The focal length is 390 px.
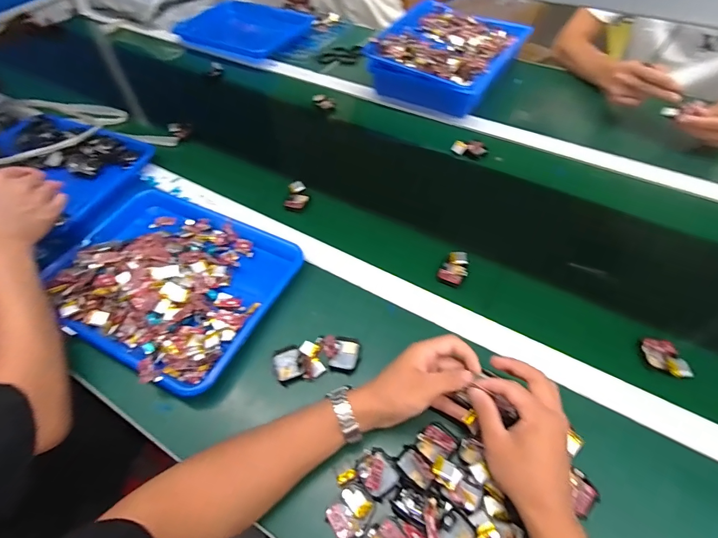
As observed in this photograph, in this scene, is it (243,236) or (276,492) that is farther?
(243,236)

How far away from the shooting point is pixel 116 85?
4.181 feet

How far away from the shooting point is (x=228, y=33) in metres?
1.133

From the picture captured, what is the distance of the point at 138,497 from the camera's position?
0.350 meters

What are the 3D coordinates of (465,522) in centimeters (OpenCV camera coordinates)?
(10.0, 23.9, 36.7)

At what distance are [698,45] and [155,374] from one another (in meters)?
1.160

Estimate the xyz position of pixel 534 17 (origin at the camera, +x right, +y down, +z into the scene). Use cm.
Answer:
(91.7, -131.6, 204.0)

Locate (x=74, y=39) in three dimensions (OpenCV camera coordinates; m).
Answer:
(-0.842, -0.678, 1.153)

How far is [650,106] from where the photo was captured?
81.8 cm

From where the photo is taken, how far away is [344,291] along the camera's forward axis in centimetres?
59.4

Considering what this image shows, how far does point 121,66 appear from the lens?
1.189m

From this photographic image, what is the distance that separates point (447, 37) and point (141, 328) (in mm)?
847

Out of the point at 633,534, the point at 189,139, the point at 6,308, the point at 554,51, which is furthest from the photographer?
the point at 554,51

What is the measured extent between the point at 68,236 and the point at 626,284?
1302 mm

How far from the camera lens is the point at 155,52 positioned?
46.62 inches

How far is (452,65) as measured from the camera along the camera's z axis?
0.767m

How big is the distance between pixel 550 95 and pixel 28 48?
4.435 ft

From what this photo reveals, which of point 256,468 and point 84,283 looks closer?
point 256,468

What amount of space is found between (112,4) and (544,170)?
121.7 centimetres

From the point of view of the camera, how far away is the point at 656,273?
103.1cm

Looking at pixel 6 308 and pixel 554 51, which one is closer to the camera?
pixel 6 308

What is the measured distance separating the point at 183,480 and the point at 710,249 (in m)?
1.185

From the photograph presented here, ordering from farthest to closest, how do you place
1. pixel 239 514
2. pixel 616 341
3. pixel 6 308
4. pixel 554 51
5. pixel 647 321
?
pixel 647 321
pixel 554 51
pixel 616 341
pixel 6 308
pixel 239 514
